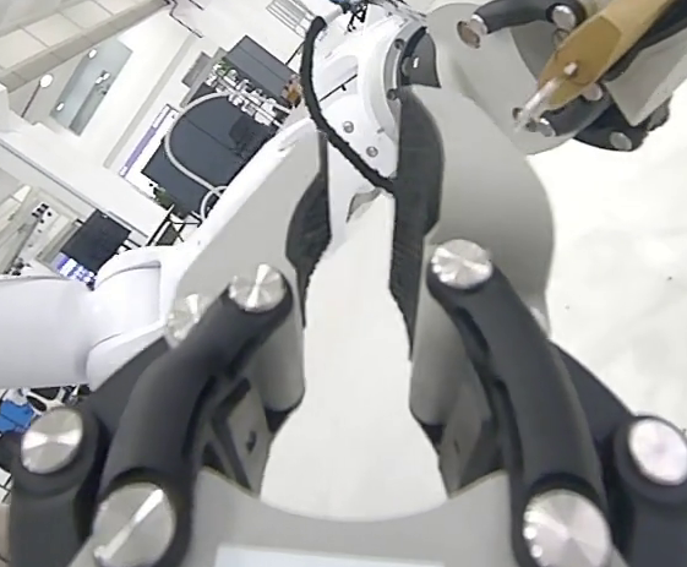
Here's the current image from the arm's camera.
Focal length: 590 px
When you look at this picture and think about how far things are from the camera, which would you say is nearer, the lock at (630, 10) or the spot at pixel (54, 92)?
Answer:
The lock at (630, 10)
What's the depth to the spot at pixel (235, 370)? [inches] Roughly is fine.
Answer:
3 in
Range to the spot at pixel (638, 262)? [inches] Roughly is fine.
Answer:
16 in
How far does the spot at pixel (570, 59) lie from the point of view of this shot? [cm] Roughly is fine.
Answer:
15 cm
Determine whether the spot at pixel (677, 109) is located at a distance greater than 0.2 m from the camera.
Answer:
Yes
